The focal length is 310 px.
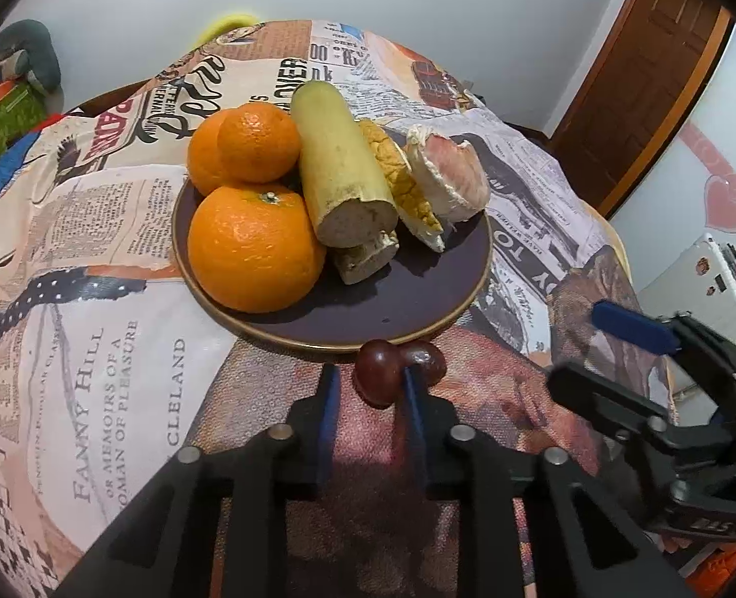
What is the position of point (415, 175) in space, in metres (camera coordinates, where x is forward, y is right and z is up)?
(0.131, 0.021, 0.056)

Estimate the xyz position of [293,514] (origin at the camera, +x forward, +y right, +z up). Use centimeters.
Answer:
(9.1, -2.8, -7.9)

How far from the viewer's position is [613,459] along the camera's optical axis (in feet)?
0.390

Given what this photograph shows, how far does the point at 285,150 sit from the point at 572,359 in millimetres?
191

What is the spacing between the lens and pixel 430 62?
0.495 metres

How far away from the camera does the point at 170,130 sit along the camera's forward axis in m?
0.215

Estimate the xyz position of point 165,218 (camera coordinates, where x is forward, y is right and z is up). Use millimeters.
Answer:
(157, -125, 49)

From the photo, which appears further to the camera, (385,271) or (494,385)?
(385,271)

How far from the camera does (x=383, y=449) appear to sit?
0.114m

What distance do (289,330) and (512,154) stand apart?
12.66 inches

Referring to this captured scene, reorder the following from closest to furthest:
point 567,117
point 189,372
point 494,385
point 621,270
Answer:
point 189,372 < point 494,385 < point 621,270 < point 567,117

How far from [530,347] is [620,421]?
8.7 cm

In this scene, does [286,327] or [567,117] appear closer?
[286,327]

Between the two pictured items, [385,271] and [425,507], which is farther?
[385,271]

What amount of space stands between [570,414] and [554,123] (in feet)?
7.958

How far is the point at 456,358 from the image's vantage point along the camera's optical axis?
145 millimetres

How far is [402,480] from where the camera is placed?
107 millimetres

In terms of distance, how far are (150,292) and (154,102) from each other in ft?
0.954

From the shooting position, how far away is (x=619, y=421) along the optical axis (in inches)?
2.84

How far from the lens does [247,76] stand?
0.329 meters

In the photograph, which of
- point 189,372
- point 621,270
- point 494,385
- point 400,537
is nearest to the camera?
point 400,537

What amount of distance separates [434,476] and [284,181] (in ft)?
0.421

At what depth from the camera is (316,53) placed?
389mm
